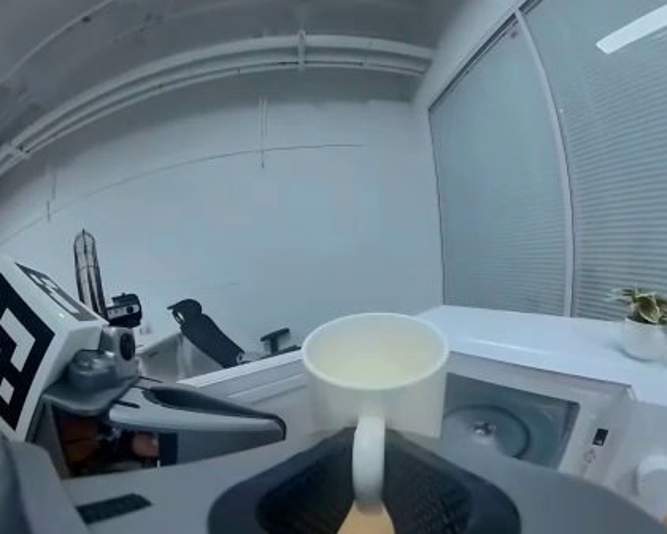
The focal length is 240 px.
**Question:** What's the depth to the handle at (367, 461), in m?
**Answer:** Its depth is about 0.079 m.

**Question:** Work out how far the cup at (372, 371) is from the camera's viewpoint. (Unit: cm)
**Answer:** Around 14.0 cm.

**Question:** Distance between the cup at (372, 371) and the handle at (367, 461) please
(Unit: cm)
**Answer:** I get 6.4 cm.

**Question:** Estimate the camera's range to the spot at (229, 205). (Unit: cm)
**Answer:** Estimated at 190.0 cm.

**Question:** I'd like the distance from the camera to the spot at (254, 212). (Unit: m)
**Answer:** 1.913 m or so.

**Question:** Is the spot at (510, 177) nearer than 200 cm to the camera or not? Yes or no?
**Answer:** Yes

